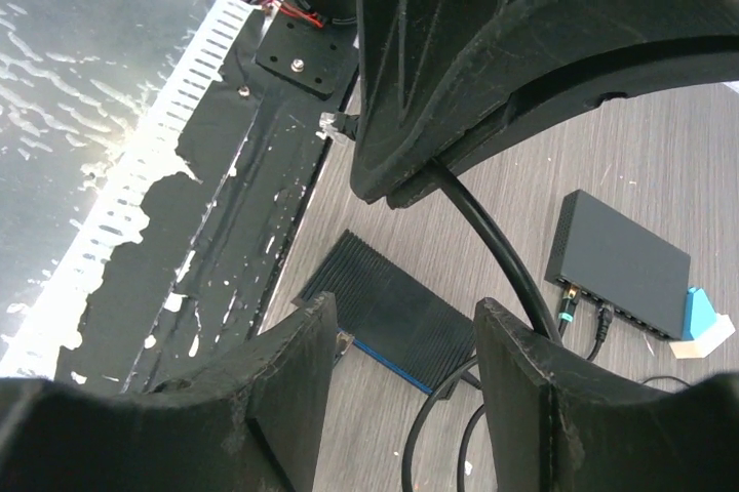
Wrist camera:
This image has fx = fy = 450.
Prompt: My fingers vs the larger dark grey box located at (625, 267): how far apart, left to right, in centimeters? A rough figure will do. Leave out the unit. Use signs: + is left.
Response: -22

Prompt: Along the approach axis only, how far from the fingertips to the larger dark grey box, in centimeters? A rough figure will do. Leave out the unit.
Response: 19

